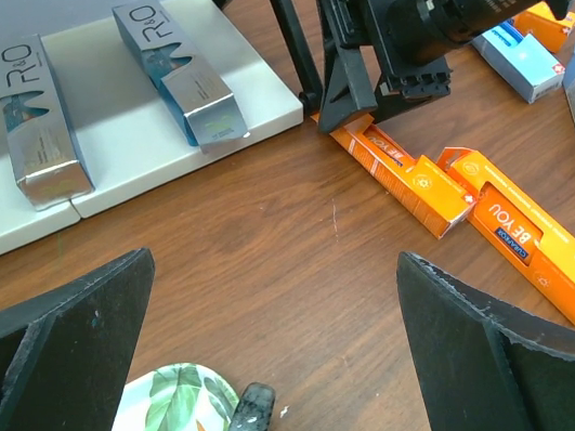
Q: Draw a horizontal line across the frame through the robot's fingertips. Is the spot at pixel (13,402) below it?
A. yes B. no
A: A
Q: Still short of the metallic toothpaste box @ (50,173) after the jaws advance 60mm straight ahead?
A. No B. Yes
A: B
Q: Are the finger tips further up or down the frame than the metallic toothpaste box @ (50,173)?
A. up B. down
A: B
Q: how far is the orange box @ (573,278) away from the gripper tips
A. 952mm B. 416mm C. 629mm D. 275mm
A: D
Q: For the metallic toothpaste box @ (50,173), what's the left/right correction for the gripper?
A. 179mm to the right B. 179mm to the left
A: B
